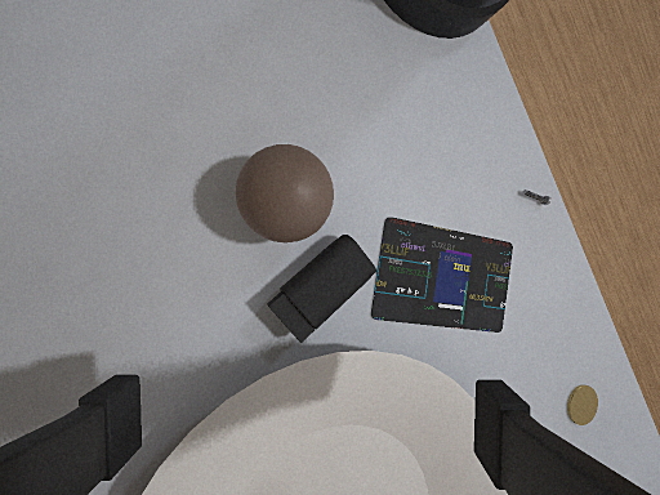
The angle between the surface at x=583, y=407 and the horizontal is 0 deg.
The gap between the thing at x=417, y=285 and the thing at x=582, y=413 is 7.3cm.
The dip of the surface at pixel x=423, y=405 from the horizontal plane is 19 deg.
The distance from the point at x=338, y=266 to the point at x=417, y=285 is 5.4cm.
